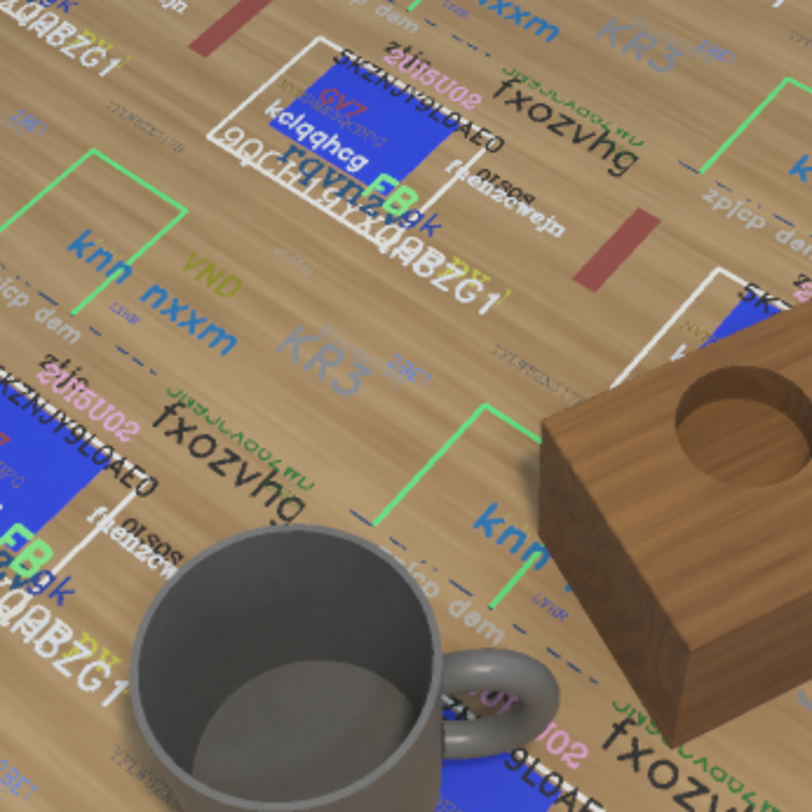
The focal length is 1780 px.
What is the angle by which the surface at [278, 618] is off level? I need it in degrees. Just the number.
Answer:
88
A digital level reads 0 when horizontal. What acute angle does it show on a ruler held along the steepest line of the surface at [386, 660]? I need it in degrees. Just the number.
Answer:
88
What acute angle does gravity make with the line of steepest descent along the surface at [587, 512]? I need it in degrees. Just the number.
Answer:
1
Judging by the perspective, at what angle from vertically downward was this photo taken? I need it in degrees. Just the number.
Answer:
33
